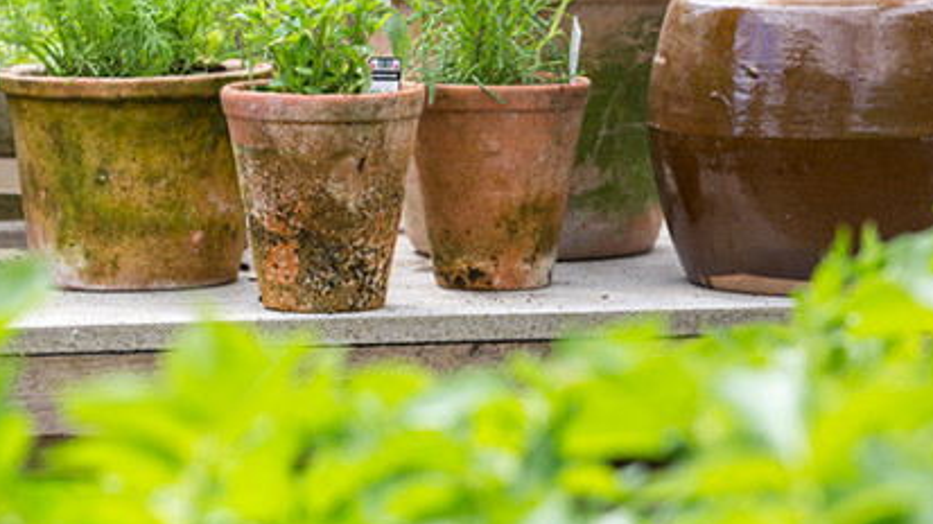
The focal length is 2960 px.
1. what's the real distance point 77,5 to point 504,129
0.30 meters
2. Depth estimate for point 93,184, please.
2.00 meters
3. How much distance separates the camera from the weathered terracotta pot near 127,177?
2.00 meters
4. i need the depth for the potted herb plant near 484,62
1.99 meters
